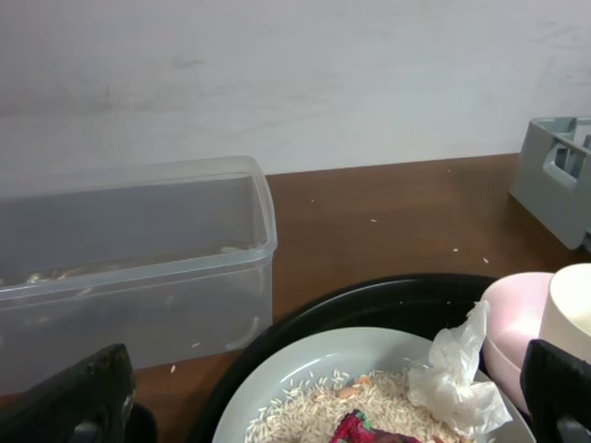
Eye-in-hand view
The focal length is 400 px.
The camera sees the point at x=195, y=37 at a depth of 528 mm.
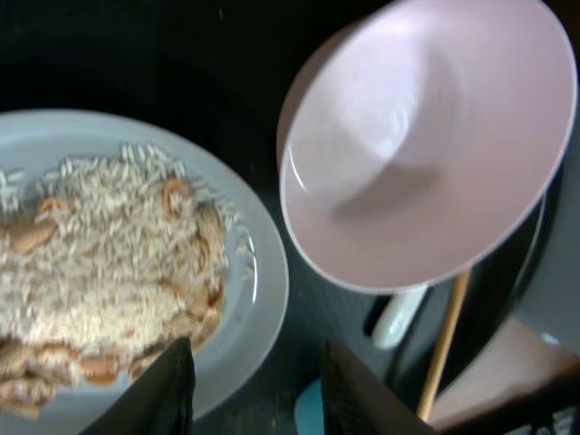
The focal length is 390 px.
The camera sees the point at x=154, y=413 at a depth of 62 mm.
